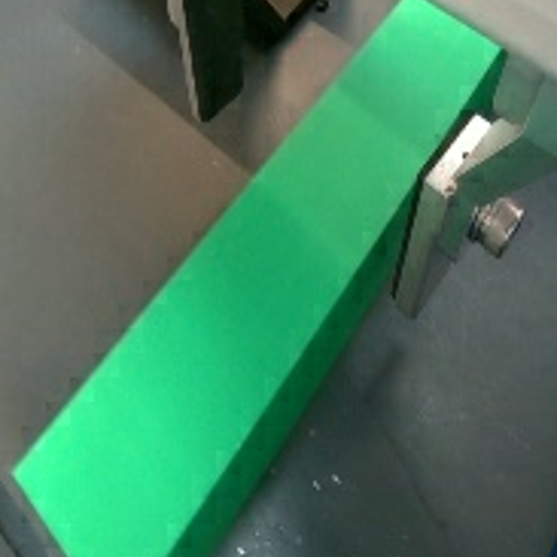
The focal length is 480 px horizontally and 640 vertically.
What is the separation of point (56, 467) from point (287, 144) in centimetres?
9.0

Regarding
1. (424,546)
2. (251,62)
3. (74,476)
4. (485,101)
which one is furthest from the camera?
(251,62)

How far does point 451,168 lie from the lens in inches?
4.35

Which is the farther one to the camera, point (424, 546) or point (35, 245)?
point (35, 245)

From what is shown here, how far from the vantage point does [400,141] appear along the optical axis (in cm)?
14.4

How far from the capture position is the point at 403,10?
168 millimetres

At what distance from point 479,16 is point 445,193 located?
4.5 cm

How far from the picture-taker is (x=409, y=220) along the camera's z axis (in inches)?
5.10

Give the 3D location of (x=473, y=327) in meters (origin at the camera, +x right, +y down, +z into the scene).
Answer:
(0.066, 0.012, 0.160)

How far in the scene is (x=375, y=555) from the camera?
0.133 metres

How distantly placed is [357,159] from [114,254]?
9.2cm

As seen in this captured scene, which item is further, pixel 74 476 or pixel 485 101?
pixel 485 101

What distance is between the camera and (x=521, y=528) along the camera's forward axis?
0.442ft

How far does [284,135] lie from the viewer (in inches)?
7.67

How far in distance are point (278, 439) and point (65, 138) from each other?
0.433 feet

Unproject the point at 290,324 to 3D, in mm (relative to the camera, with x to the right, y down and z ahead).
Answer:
(3, 9, 121)

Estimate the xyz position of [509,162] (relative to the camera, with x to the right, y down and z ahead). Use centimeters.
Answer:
(4.7, -1.7, 9.5)

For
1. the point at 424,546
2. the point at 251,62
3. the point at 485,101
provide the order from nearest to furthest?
the point at 424,546 → the point at 485,101 → the point at 251,62

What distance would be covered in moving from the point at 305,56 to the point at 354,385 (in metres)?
0.119

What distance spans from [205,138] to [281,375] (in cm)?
10.5

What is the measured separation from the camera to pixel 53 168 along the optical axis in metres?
0.190

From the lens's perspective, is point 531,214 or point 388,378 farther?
point 531,214

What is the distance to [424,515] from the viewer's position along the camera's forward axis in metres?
0.136
